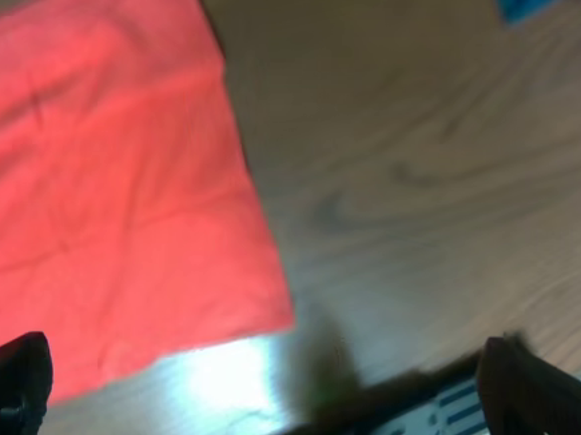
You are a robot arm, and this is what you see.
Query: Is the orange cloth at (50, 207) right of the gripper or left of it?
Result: Confirmed: left.
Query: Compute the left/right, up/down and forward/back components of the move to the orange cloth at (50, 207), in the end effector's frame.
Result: You'd move 7.0 inches left, 2.9 inches down and 9.9 inches forward.
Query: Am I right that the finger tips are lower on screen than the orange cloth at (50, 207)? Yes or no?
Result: Yes.
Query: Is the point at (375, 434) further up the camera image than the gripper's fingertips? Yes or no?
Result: No.
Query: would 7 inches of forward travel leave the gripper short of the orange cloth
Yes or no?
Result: Yes.
